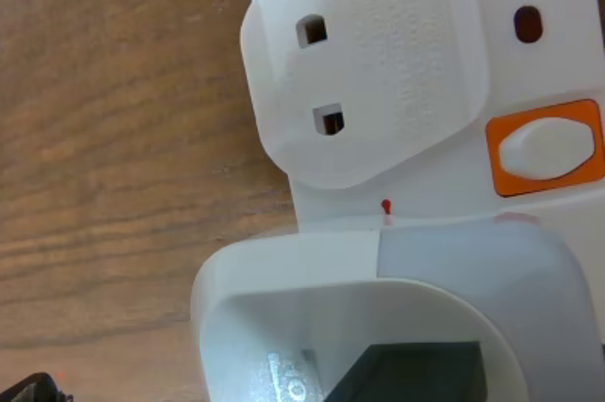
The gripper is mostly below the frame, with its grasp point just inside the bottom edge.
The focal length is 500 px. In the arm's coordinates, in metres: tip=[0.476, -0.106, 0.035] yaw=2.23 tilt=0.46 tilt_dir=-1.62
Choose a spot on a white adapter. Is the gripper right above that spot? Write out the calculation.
White adapter: at (424, 55)
Going straight down, the gripper lands at: (291, 399)
Offset right in the image ≈ 0.021 m
Offset up in the image ≈ 0.065 m
Image right, in the arm's axes = (cos(yaw), sin(yaw)) = (cos(2.23), sin(2.23)) = (-0.612, 0.790)
Image up, in the arm's axes = (-sin(yaw), cos(yaw)) = (-0.790, -0.612)
Move = offset right · image right + offset up · image up = 0.021 · (-0.612, 0.790) + 0.065 · (-0.790, -0.612) = (-0.064, -0.023) m
New position = tip + move = (0.476, -0.106) + (-0.064, -0.023) = (0.412, -0.129) m
Length of the move = √((-0.064)² + (-0.023)²) = 0.068 m
Lined up (within 0.02 m)? 0.068 ≥ 0.02, so no
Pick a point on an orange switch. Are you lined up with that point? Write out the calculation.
Orange switch: at (576, 113)
Going straight down, the gripper lands at: (291, 399)
Offset right in the image ≈ 0.048 m
Offset up in the image ≈ 0.054 m
Image right, in the arm's axes = (cos(yaw), sin(yaw)) = (cos(2.23), sin(2.23)) = (-0.612, 0.790)
Image up, in the arm's axes = (-sin(yaw), cos(yaw)) = (-0.790, -0.612)
Move = offset right · image right + offset up · image up = 0.048 · (-0.612, 0.790) + 0.054 · (-0.790, -0.612) = (-0.072, 0.005) m
New position = tip + move = (0.476, -0.106) + (-0.072, 0.005) = (0.404, -0.101) m
Length of the move = √((-0.072)² + 0.005²) = 0.072 m
Lined up (within 0.02 m)? 0.072 ≥ 0.02, so no
